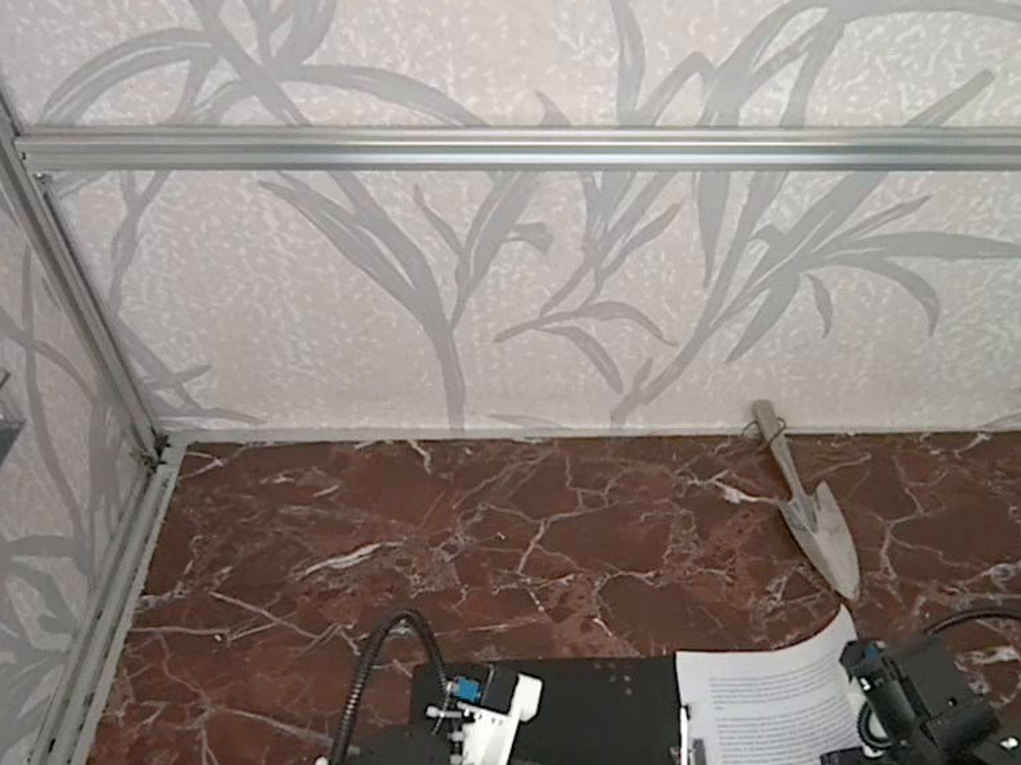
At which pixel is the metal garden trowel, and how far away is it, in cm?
(815, 516), 115.3 cm
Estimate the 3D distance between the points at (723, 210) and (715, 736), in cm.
54.2
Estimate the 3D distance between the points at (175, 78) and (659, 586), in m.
0.695
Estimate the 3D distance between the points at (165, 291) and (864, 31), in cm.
77.2
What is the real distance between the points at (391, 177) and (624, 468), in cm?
42.7
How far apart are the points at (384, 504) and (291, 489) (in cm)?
11.8
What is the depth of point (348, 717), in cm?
60.0
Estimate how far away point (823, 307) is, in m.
1.148
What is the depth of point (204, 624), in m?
1.064
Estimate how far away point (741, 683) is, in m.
1.012
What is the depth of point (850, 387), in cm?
123.9
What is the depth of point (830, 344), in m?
1.182
